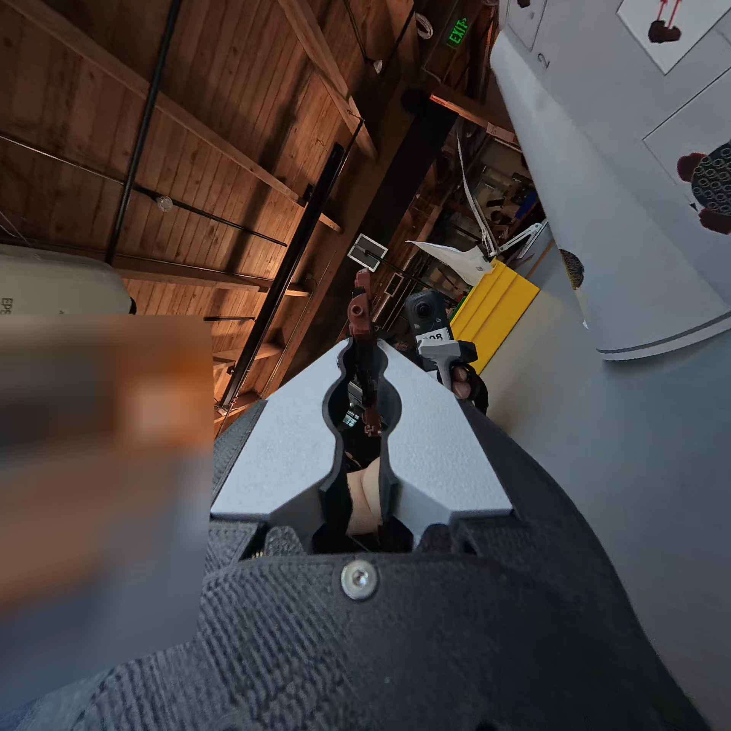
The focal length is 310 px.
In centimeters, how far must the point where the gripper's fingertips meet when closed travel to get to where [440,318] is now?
23.6

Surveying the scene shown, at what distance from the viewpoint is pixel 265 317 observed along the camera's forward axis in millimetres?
4473

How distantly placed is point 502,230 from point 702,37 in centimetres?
569.6

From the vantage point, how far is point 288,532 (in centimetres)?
6.0

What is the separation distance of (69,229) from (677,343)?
3247 millimetres

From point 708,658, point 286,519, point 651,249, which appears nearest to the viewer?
point 286,519

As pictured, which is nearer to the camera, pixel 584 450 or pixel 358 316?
pixel 358 316

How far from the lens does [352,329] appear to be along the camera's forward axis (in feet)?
0.424

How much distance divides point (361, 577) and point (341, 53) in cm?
490.8

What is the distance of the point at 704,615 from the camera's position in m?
0.094

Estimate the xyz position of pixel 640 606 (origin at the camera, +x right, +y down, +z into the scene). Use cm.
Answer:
(10.0, 8.8, 11.2)

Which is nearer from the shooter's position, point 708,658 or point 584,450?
point 708,658

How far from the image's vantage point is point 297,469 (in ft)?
0.240

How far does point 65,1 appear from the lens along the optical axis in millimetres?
1641

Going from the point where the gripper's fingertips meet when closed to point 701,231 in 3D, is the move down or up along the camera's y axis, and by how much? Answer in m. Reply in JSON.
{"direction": "up", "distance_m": 0.040}

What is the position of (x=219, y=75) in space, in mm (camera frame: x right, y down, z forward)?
(-1187, -2363, 2499)

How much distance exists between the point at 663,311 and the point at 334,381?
6.78 inches

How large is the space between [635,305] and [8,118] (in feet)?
9.639

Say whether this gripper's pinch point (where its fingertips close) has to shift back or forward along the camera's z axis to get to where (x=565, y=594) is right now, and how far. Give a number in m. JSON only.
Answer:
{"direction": "back", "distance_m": 0.102}

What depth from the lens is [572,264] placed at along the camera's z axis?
0.594ft

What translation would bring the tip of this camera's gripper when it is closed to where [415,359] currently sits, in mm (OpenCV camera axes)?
(55, 7, 173)

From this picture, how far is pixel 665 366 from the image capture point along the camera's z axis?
170mm

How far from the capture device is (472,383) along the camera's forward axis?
0.997 feet

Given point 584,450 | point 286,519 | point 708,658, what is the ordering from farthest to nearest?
point 584,450 > point 708,658 > point 286,519

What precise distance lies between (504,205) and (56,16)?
4.421m

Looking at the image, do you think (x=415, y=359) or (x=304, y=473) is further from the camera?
(x=415, y=359)

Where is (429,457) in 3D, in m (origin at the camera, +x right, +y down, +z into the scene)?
(0.016, 0.023, 0.076)
